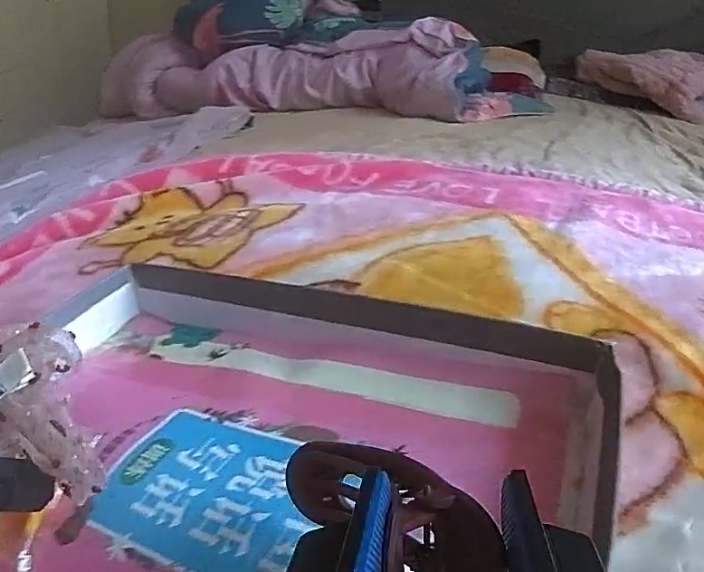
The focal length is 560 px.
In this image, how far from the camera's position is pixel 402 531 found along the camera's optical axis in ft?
0.358

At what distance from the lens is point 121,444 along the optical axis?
244 mm

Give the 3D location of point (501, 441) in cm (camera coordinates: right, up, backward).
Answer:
(6.7, -7.0, -23.7)

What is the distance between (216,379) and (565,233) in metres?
0.332

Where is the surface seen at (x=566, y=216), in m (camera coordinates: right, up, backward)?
(0.204, 0.070, -0.509)

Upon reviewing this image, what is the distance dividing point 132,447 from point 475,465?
0.159 metres

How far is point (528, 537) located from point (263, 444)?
0.582 feet

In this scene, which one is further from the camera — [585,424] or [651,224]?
[651,224]

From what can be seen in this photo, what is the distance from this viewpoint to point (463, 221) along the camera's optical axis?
1.640 ft

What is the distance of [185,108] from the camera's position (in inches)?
54.40

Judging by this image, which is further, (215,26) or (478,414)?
(215,26)

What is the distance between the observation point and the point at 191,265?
1.437 ft

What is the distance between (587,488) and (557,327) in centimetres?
15.2

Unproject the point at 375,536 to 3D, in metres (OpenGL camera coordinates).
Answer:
(0.003, -0.045, -0.094)

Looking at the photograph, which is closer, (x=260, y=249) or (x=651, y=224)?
(x=260, y=249)

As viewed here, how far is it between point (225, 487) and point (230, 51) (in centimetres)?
136.0

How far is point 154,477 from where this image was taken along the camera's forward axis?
0.223 metres

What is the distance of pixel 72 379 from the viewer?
298 mm

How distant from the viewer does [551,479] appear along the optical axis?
214 mm

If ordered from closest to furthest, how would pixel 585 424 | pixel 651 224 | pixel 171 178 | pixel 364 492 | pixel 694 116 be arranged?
1. pixel 364 492
2. pixel 585 424
3. pixel 651 224
4. pixel 171 178
5. pixel 694 116

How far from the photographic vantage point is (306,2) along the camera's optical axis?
137.1cm

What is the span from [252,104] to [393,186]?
843mm

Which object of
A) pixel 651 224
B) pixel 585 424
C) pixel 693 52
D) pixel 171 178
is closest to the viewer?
pixel 585 424
